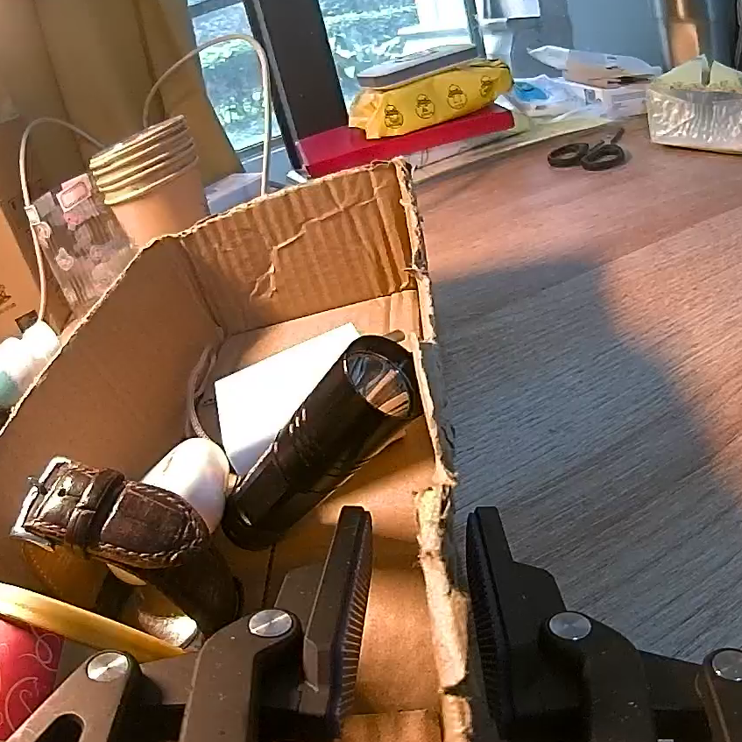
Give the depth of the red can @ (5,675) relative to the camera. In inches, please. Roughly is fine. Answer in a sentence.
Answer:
The depth is 3 inches.
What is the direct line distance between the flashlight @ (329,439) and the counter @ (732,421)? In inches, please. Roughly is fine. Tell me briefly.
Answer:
~5 inches
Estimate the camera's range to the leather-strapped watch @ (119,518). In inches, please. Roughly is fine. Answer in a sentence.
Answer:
Its depth is about 4 inches.
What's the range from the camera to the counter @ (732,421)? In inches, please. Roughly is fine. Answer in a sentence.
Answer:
It's roughly 6 inches from the lens.
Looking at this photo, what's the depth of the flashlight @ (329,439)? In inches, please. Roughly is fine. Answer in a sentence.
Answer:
The depth is 5 inches.
